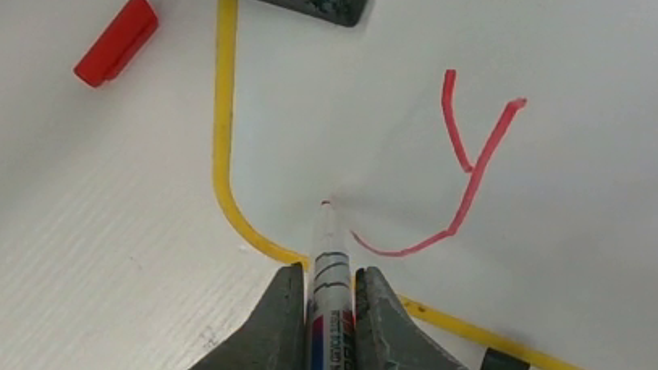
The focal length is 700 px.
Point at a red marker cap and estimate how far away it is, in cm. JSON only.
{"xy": [130, 28], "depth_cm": 28.5}
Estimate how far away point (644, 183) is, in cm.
17.2
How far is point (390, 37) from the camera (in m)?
0.180
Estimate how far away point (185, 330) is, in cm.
25.3
